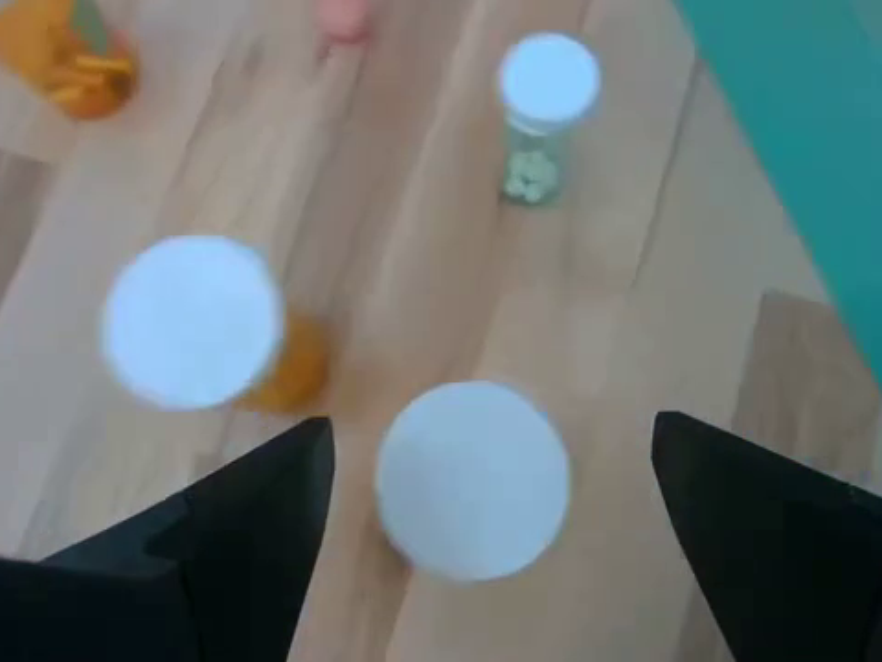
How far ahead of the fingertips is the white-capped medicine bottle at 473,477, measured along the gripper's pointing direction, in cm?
2.0

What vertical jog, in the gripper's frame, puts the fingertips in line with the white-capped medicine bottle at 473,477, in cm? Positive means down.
2.1

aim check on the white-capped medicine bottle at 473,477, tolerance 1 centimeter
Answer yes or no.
no

